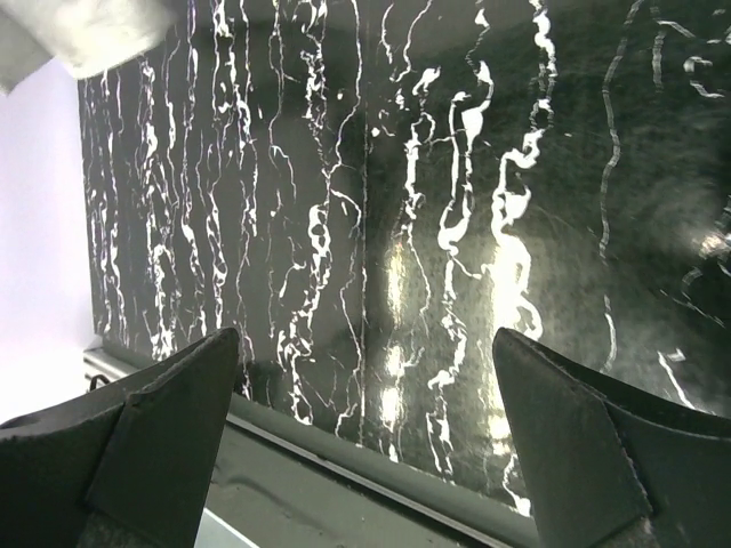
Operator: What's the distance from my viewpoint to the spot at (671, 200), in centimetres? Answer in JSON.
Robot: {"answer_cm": 22.5}
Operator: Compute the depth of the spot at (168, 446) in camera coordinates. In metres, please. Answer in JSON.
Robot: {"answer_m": 0.097}
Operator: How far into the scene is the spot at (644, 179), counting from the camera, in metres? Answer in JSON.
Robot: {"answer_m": 0.231}
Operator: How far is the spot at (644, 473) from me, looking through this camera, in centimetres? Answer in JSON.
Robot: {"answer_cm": 6.7}
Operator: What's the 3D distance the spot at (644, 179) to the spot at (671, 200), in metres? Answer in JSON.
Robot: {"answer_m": 0.016}
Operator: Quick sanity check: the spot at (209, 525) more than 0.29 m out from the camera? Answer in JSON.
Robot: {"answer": true}
